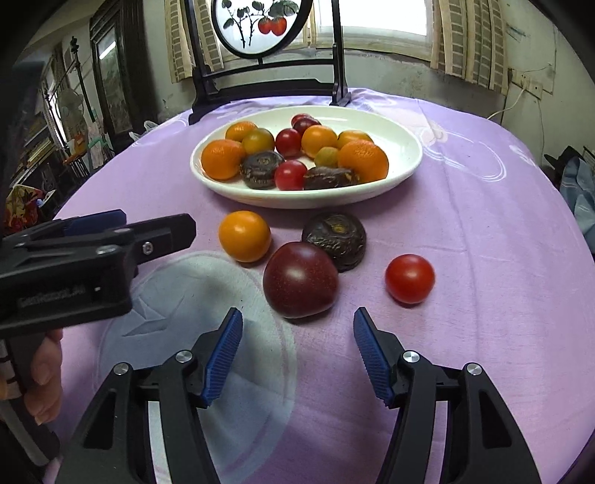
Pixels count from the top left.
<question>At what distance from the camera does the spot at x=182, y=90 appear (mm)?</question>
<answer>About 1044 millimeters from the camera.</answer>
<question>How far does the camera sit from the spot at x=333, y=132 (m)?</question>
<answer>About 0.212 meters from the camera.</answer>
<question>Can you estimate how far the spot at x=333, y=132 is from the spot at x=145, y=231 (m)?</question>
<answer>They're about 0.200 meters apart.</answer>
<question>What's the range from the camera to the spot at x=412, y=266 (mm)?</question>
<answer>About 119 millimeters.</answer>
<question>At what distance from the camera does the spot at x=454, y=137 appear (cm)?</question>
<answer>Estimated at 26.9 centimeters.</answer>
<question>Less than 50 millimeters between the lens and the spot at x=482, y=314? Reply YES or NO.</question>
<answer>NO</answer>
